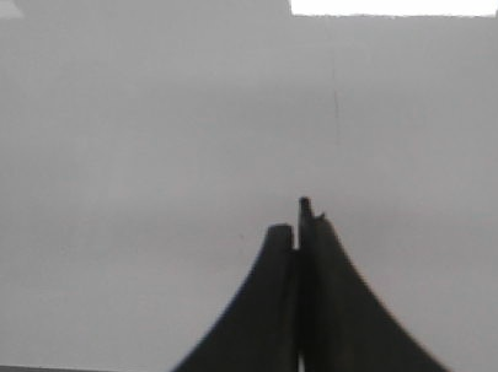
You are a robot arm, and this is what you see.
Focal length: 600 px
* **hand lateral shift for the whiteboard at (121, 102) (cm):** left: 9
* **the whiteboard depth along approach from fingertips (cm):** 20
